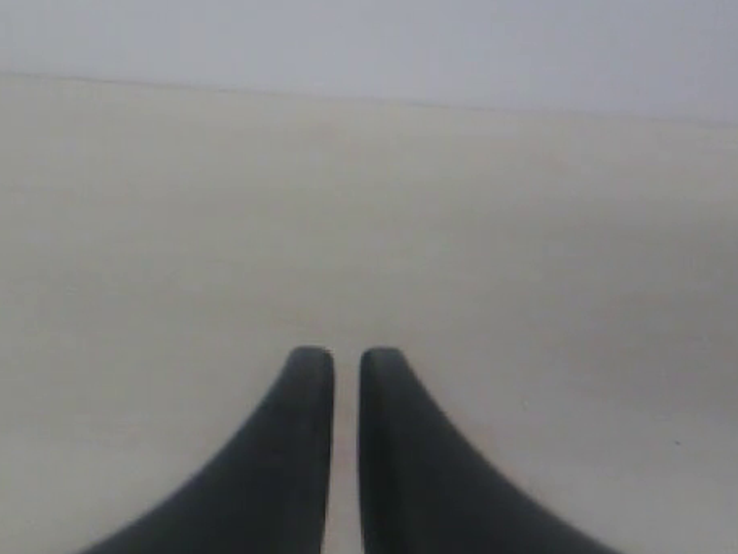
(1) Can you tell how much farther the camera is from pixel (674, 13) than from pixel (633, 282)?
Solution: Approximately 135 mm
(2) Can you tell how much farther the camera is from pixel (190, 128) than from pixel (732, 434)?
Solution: Approximately 237 mm
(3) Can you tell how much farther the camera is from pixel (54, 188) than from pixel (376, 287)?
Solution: Approximately 71 mm
